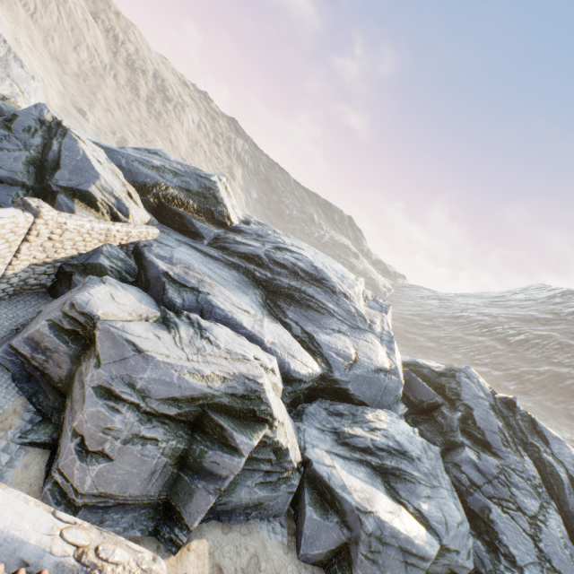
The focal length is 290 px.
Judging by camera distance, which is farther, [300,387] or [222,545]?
[300,387]

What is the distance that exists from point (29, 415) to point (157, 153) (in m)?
17.7

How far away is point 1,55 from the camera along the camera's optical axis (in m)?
17.1

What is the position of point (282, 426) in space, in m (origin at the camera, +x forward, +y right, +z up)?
(8.78, -0.15, -4.27)

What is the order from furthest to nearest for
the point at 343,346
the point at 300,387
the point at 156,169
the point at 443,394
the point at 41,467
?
the point at 443,394, the point at 156,169, the point at 343,346, the point at 300,387, the point at 41,467

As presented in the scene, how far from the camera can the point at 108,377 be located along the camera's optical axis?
596cm

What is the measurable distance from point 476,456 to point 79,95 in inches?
4322

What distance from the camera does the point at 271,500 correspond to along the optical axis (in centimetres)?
842

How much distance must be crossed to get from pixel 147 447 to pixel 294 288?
36.3 ft

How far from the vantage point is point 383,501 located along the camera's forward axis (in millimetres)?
9133

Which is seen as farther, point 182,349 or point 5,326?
point 5,326

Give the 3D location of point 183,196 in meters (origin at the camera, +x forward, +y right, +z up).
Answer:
(17.06, -6.16, 5.36)

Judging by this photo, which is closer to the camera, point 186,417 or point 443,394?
point 186,417

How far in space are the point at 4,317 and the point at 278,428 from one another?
8.50 metres

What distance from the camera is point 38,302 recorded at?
31.1ft

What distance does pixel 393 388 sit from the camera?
14.3m

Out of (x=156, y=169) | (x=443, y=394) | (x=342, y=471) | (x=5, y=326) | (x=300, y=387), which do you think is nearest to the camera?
(x=5, y=326)

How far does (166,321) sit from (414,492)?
10.5 m

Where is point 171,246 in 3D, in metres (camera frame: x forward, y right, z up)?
(14.07, -5.65, 2.00)

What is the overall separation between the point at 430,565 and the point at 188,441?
30.4 ft

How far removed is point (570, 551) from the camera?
1126 centimetres

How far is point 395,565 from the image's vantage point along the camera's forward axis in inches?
316

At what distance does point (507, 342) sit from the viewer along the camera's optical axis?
253 ft
